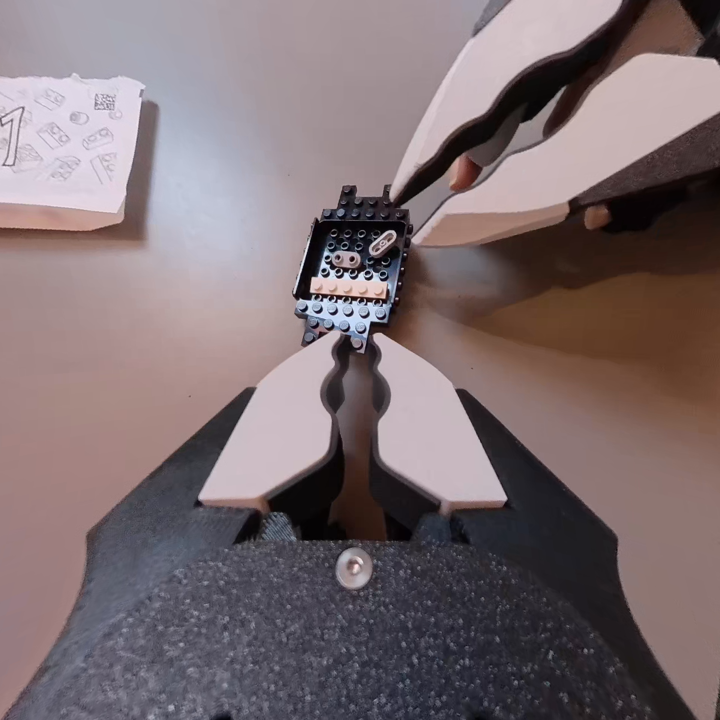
Camera distance of the black lego build at (x=350, y=272)?
Answer:
15.5 centimetres
Find the distance between the point at (x=333, y=231) and the camera.
Answer:
16.2 centimetres
Estimate how far from the lens the point at (x=135, y=402) is.
Answer:
14.9 centimetres
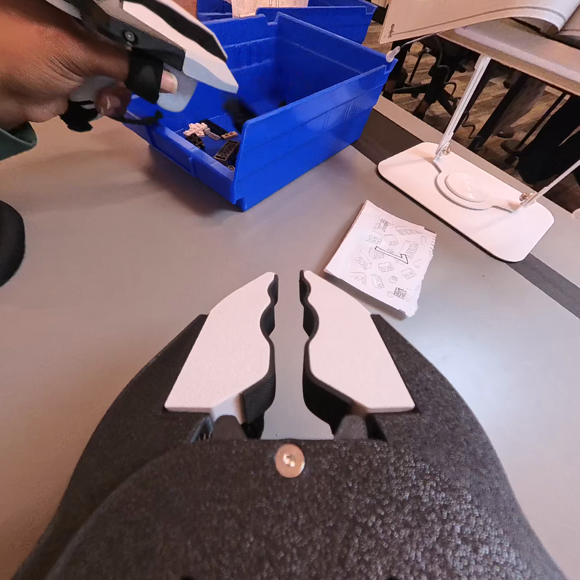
Camera distance of the black assembly at (x=236, y=111)?
Answer:
38.8 centimetres
Find the distance between the instruction booklet at (x=470, y=15) and the camera.
Answer:
20.4 centimetres
Estimate how far from the lens the torn white paper bag at (x=383, y=260) is.
Answer:
26.2 centimetres
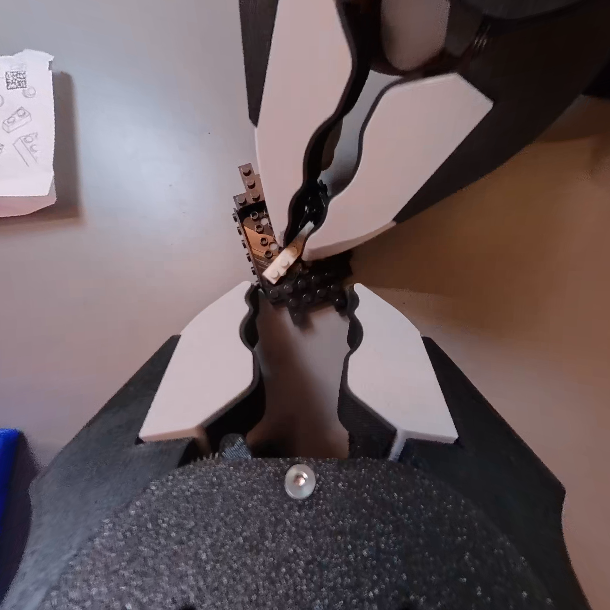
Camera distance of the point at (x=174, y=400)?
Answer:
6.8 centimetres
Find the distance between the white instruction sheet at (x=23, y=132) and the camera.
Answer:
14.2 centimetres
Estimate how far from the lens the small white plate at (x=282, y=262) is.
Answer:
13.5 centimetres
